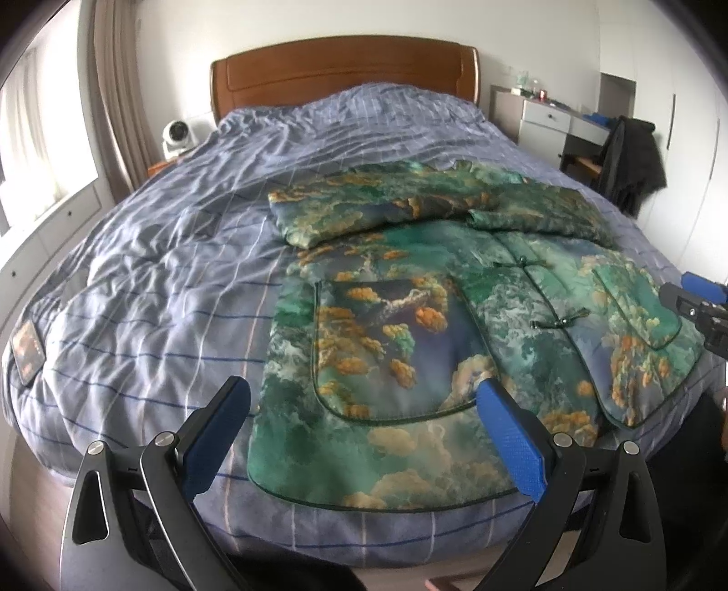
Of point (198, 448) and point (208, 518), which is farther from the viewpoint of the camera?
point (208, 518)

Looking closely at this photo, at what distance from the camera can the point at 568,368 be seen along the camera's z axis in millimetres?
191

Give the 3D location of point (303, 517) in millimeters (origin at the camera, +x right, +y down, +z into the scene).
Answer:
(-41, 150, 151)

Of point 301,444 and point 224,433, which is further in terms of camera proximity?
point 301,444

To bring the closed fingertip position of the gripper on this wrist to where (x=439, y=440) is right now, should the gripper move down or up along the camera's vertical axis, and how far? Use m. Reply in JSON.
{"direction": "down", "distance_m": 0.055}

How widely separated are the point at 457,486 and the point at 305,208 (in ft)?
1.171

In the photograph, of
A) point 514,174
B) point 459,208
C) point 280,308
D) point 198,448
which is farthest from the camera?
point 514,174

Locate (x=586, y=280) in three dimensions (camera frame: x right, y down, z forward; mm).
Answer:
(274, -27, 261)

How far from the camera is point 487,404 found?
9.7 cm

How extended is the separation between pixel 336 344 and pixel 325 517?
0.132 m

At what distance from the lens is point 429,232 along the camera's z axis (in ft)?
1.148

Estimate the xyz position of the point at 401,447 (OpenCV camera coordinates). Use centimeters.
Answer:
(2.5, 9.2, 16.1)

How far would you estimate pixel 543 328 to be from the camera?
222 mm

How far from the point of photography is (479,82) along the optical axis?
1360 millimetres

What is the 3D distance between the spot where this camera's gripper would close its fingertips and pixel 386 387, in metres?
0.064

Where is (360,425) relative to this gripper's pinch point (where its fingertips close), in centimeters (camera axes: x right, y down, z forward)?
(-0.1, 4.4, 3.8)

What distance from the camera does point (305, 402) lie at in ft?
0.577

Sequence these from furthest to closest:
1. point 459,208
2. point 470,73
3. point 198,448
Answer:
point 470,73 → point 459,208 → point 198,448

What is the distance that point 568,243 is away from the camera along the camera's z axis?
1.091ft

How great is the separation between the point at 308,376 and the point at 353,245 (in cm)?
18.6

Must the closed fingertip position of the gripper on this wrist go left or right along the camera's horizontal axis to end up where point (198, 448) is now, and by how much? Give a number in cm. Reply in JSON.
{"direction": "left", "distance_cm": 4.7}

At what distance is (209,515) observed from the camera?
14.1 cm

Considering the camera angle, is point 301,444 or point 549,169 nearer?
point 301,444

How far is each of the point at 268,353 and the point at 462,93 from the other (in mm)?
2048

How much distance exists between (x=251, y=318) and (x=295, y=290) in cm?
5.3

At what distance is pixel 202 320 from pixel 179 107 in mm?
2288

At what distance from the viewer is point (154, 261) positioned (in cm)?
36.2
